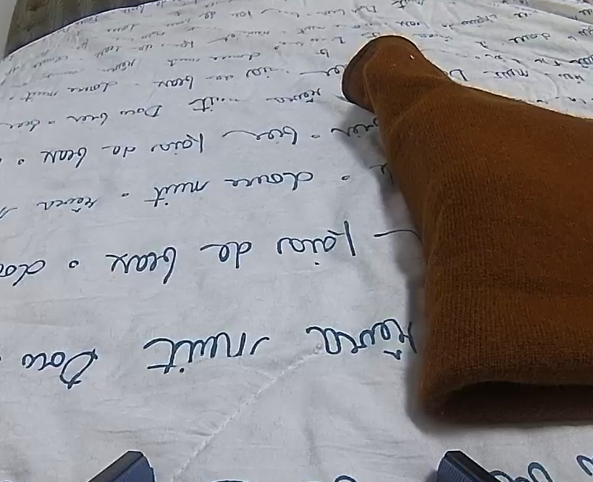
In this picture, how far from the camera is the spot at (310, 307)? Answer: Approximately 21.0 cm.
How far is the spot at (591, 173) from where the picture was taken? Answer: Approximately 22.2 cm.
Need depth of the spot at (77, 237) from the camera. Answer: Approximately 27.0 cm.
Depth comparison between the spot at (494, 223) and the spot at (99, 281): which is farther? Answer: The spot at (99, 281).
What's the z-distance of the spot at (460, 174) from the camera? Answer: Approximately 21.7 cm.
